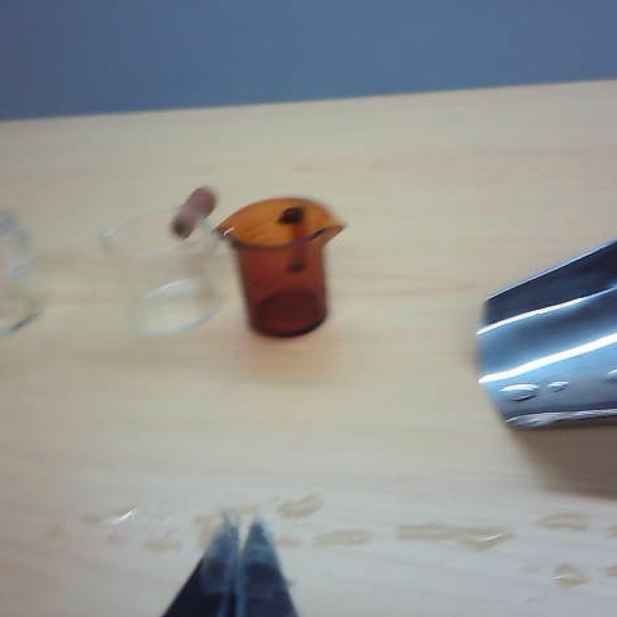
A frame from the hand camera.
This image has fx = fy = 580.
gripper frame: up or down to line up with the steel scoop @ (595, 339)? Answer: Move down.
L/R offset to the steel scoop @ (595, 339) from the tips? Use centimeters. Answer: Close to 14.3 centimeters to the right.
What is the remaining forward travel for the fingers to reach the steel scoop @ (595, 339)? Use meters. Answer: 0.165 meters along the approach axis.
